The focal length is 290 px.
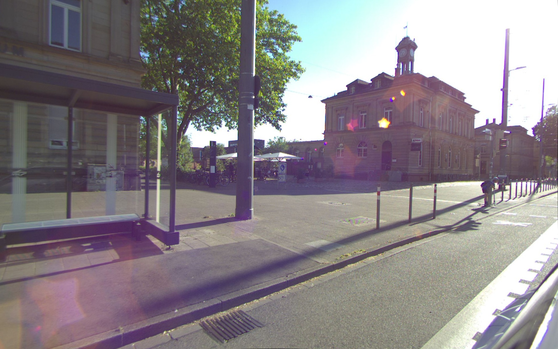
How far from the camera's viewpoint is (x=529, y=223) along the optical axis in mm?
8637

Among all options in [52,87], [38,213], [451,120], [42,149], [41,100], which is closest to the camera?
[52,87]

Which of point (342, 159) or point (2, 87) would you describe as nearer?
point (2, 87)

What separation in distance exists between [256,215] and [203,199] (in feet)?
11.2

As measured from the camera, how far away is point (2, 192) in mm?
9960

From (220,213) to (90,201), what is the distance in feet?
14.7

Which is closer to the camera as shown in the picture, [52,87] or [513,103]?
[52,87]

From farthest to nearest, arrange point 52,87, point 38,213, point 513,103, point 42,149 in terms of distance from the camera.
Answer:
point 513,103 > point 42,149 > point 38,213 > point 52,87

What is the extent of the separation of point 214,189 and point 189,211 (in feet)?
22.9

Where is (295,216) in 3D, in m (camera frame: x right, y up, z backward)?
(0.57, -1.22, -8.04)

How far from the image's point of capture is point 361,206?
11053 mm

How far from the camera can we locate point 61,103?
16.3ft

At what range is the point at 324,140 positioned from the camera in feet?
131

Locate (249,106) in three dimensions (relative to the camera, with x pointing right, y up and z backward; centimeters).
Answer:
(-68, 164, -756)

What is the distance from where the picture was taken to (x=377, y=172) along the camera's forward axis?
32.0 meters

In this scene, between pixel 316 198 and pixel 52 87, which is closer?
pixel 52 87

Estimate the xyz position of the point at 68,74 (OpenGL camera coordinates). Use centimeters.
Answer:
(-266, 120, -371)

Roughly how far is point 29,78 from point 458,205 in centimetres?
1443

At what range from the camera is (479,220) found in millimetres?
9197

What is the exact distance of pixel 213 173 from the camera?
17.4 m

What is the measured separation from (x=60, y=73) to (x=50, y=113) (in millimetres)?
9922

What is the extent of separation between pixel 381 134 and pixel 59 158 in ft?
100

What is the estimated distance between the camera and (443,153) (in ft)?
116
